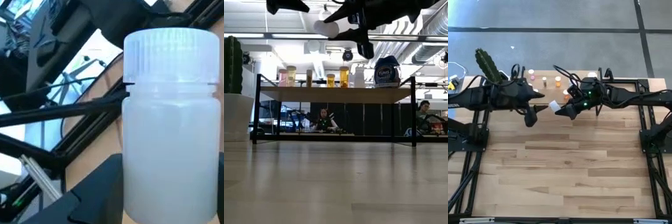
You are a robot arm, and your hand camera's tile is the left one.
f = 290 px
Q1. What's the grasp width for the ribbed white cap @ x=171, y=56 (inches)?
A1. 0.6 inches

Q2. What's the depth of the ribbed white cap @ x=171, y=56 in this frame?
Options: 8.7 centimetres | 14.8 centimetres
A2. 8.7 centimetres

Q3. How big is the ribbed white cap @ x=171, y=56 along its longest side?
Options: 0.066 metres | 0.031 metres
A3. 0.031 metres

